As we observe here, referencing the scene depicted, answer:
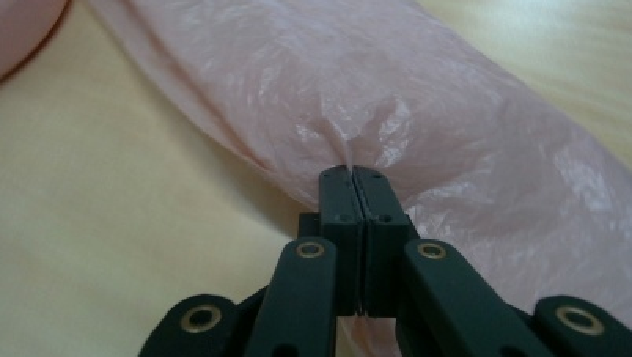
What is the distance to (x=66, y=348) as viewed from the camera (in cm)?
13.5

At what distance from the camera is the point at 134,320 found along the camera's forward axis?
0.14m

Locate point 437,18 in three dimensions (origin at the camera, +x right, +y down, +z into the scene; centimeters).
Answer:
(6.6, -8.7, 18.3)

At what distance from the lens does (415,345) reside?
0.07 meters

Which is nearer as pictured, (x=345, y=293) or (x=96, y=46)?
(x=345, y=293)

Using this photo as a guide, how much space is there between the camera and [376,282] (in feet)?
0.26

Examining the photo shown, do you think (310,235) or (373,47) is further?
(373,47)

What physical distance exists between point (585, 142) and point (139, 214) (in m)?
0.19

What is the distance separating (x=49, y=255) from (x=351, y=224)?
0.478ft

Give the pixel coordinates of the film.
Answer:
(428, 106)

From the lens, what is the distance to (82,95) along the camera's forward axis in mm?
186

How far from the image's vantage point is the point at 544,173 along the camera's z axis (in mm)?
121

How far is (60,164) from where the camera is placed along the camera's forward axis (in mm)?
169

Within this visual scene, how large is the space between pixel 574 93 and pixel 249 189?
0.16 metres

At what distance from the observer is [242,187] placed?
15.7 cm

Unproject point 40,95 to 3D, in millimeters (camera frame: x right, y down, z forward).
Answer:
(-152, -46, 189)

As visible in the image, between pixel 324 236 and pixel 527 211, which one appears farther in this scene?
pixel 527 211
